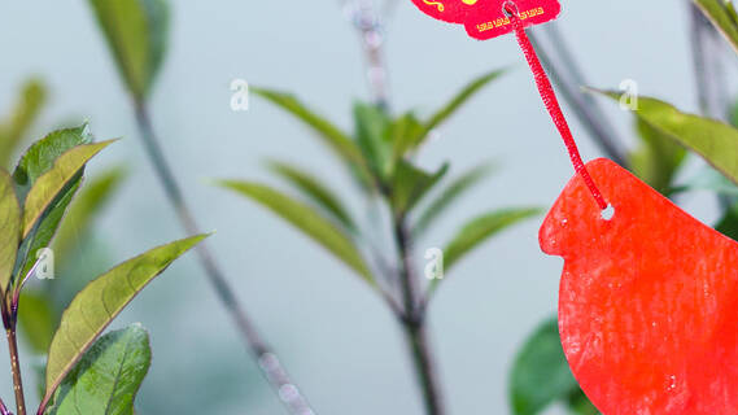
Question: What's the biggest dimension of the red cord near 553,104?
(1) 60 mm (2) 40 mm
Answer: 1

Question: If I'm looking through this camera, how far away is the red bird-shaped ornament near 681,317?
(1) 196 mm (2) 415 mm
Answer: 2

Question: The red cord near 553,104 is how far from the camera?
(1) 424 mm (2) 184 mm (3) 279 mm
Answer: 1

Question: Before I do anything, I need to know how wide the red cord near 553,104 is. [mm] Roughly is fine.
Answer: 3 mm

